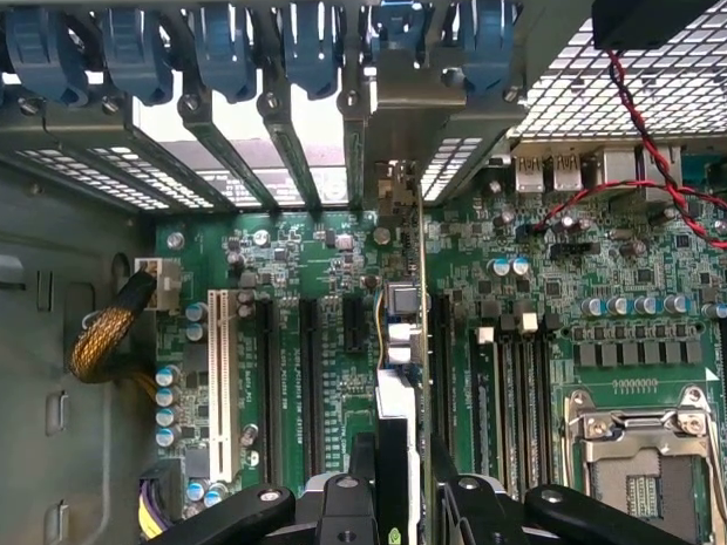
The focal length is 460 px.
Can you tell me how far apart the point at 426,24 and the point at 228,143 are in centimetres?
6.4

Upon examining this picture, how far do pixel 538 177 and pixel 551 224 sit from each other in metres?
0.026

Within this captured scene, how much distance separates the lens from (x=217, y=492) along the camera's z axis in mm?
210

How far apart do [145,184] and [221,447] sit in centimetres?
11.8

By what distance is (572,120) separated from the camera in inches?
6.93

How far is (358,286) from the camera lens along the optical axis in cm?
22.5

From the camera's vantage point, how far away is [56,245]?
6.43 inches

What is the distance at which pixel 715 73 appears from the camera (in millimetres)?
141

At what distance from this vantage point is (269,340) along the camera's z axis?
22.1 centimetres

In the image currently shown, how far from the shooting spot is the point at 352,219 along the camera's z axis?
0.227 m

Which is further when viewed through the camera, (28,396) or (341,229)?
(341,229)

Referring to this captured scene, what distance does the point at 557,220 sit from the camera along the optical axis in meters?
0.225

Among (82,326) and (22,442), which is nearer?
(22,442)

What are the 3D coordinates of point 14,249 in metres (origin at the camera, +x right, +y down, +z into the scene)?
(-0.109, -0.007, 0.143)

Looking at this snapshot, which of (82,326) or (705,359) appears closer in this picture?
(82,326)

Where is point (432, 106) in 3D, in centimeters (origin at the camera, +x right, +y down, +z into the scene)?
(1.7, -4.0, 11.2)

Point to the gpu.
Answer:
(395, 441)

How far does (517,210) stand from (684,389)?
0.119 meters
